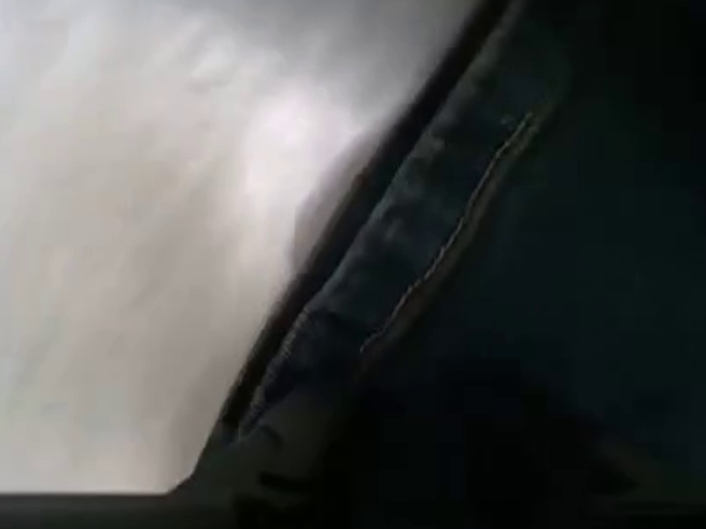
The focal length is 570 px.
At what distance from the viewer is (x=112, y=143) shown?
0.107 meters

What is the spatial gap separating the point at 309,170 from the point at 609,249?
2.78 inches

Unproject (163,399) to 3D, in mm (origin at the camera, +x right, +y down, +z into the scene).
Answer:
(-38, 27, 114)

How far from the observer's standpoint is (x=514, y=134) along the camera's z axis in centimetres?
12.4

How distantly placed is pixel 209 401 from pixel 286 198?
0.146 feet

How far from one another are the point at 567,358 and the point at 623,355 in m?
0.015

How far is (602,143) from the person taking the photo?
0.127 meters

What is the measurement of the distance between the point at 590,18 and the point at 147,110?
9.5 centimetres

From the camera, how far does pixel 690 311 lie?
13.6cm

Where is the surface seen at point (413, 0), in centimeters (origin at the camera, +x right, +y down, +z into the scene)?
(1.2, -5.3, 11.7)

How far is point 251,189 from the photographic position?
11.3 centimetres

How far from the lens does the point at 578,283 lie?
0.426 feet

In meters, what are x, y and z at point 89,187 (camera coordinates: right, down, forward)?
(-0.049, -0.014, 0.107)

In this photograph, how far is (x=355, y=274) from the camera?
0.118 meters

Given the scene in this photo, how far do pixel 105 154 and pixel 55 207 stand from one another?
1.3cm

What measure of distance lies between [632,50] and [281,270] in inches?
3.60

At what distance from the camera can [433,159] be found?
12.0 centimetres

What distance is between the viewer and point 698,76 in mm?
130
